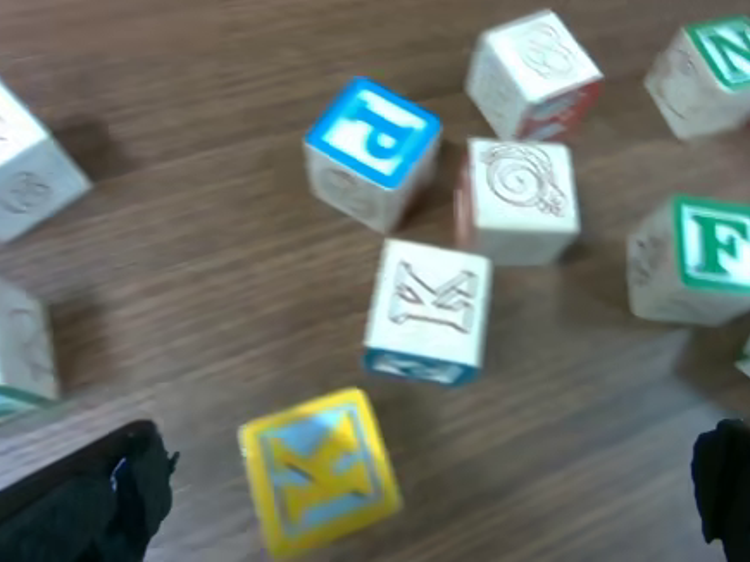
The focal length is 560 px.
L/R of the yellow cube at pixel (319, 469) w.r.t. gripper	left
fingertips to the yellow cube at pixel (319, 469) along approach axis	23 mm
